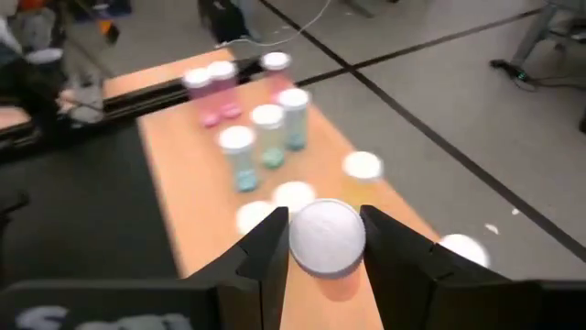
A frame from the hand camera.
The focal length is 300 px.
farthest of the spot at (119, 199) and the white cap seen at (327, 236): the spot at (119, 199)
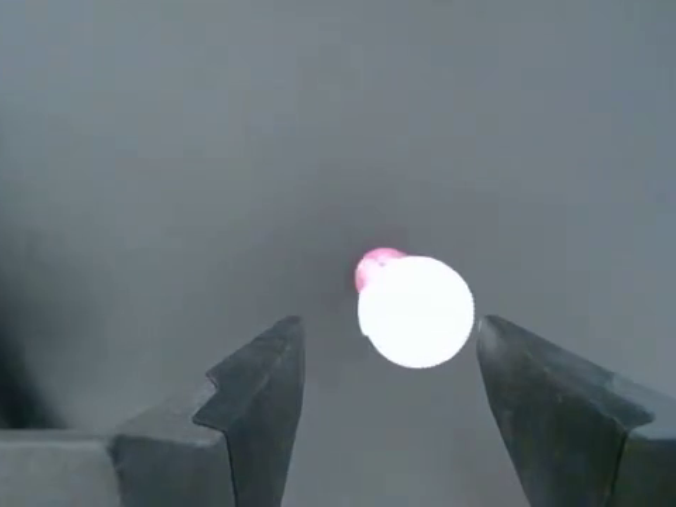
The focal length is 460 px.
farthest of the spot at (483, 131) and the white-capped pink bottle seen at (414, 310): the spot at (483, 131)
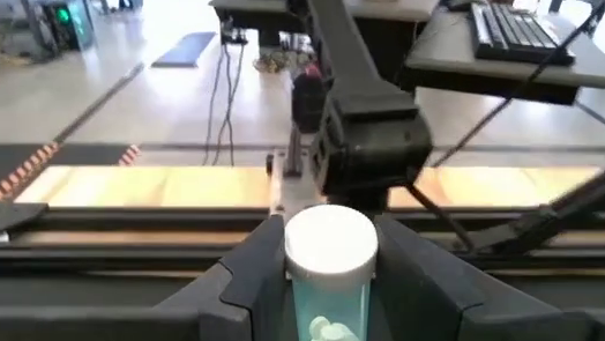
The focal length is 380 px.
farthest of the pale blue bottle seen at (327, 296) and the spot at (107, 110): the spot at (107, 110)
